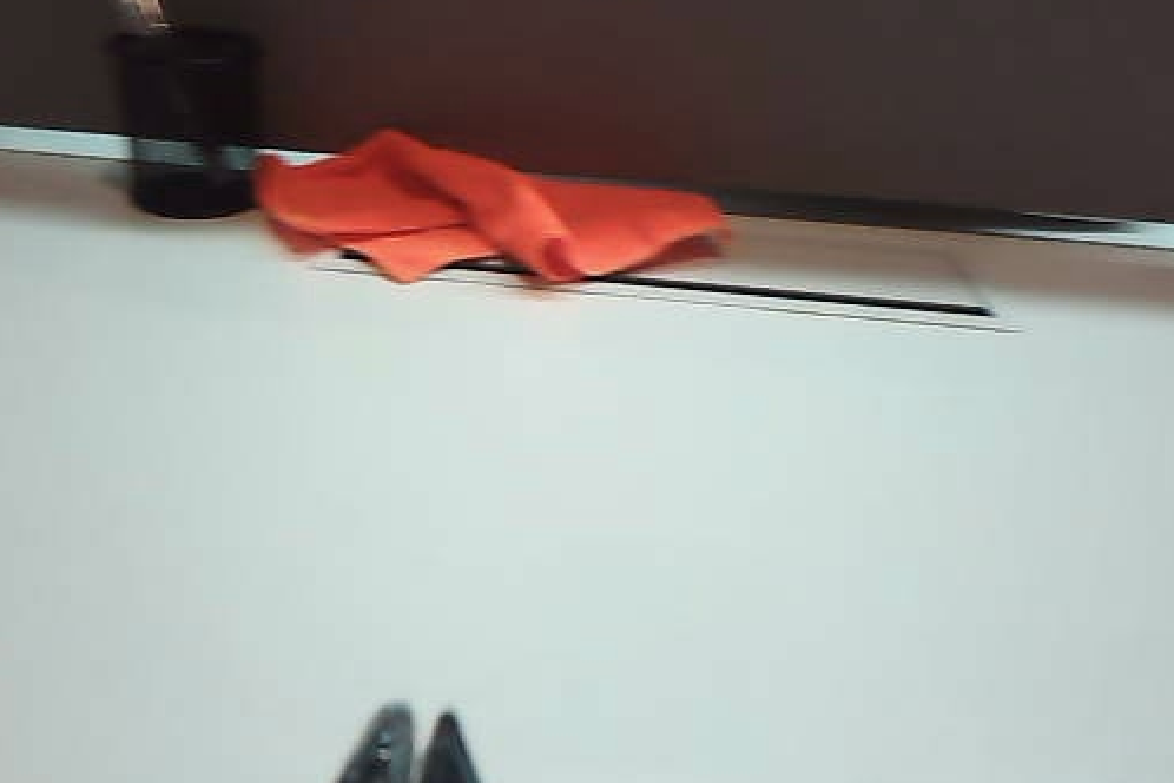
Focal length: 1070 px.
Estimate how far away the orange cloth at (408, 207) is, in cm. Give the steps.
Actual size ~ 25.8 cm
Endpoints: (255, 175), (652, 259)
Apparent size = sqrt((652 - 255)**2 + (259 - 175)**2) = 406 px
Depth = focal length * actual size / apparent size = 1070 * 25.8 / 406 = 68.0 cm
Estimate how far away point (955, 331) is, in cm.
58.2
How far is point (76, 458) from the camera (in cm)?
42.7
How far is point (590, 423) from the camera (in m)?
0.472
